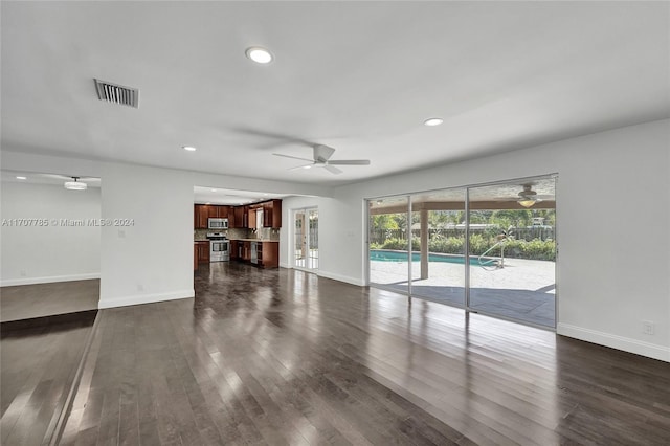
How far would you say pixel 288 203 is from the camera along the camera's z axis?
9.70m

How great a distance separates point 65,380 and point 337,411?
2.68 meters

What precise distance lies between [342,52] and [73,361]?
13.7 feet

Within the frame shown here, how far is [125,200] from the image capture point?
5.04 metres

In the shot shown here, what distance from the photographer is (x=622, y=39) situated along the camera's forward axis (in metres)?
1.71

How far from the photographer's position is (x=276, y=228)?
34.0ft

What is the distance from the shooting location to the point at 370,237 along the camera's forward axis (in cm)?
685

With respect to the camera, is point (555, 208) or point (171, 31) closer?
point (171, 31)

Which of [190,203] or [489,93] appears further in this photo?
[190,203]

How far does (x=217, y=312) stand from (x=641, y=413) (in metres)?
4.82

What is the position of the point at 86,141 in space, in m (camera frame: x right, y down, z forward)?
(-3.20, -1.05, 3.72)

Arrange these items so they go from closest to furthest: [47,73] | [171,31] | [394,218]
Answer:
[171,31]
[47,73]
[394,218]

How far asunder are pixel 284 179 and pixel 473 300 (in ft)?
14.7

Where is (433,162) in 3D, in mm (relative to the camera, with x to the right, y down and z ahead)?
(1653, -1006, 4832)

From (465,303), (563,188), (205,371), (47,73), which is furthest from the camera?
(465,303)

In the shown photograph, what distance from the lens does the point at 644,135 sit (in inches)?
122

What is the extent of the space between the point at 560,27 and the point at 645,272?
9.90 ft

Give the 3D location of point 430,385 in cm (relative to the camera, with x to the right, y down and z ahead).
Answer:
(83, 141, 250)

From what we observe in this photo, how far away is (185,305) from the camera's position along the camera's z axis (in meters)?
5.04

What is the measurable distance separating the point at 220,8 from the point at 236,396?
2.64 metres

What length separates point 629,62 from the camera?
1.95m

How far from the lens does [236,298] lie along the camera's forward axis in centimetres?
551

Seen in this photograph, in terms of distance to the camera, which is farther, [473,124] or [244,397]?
[473,124]
